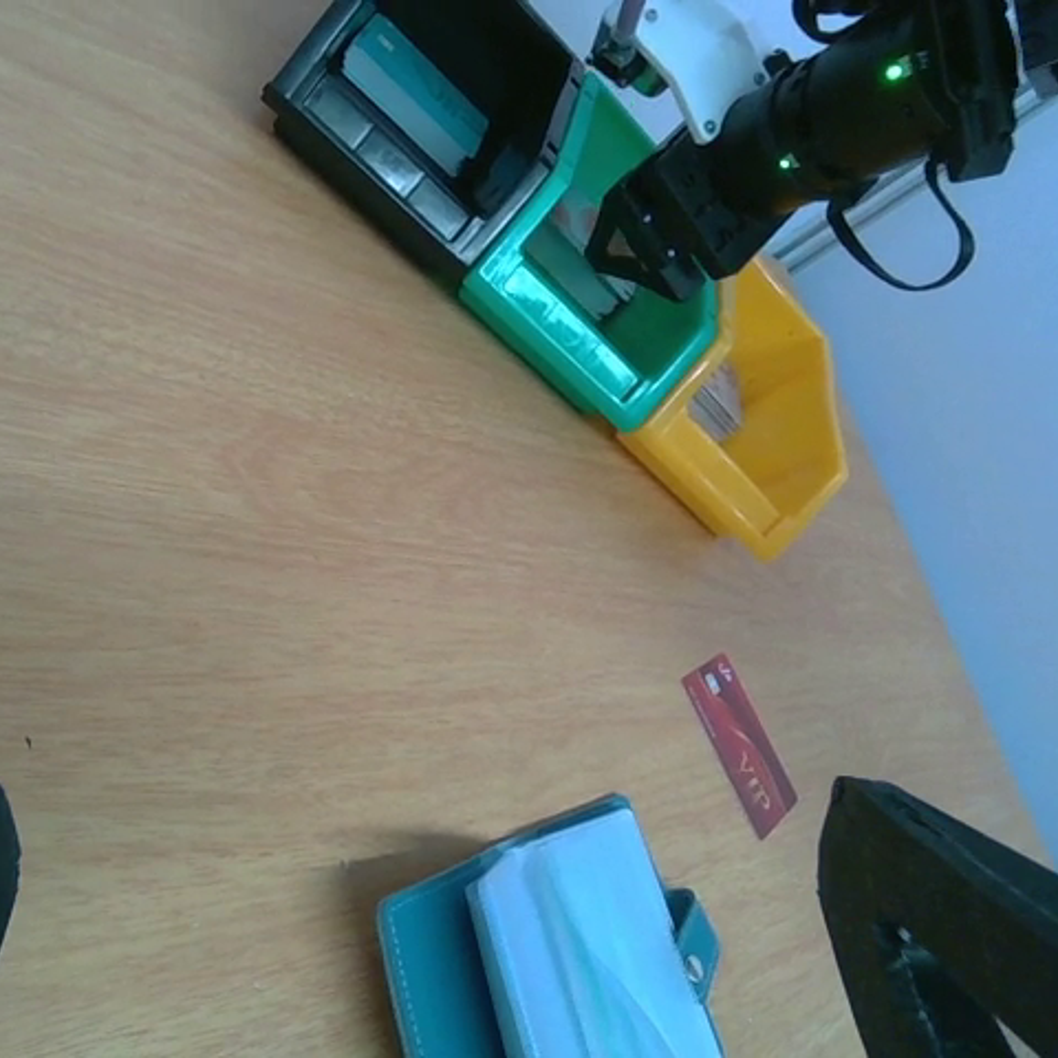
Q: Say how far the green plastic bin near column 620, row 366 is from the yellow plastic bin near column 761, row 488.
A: about 5.6 in
